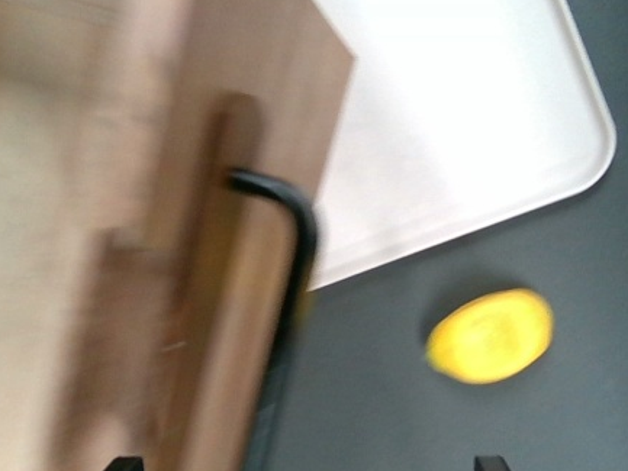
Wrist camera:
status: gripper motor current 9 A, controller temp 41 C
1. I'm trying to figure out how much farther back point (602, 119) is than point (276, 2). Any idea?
Estimated 7 inches.
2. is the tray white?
Yes, it's white.
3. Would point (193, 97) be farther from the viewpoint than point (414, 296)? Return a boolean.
False
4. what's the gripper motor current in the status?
9 A
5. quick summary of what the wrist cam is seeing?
A blurry wooden object with a black bar handle is close to the camera, with a white tray and a yellow lemon-like item on a dark grey surface.
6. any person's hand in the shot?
No, there's no hand in view.
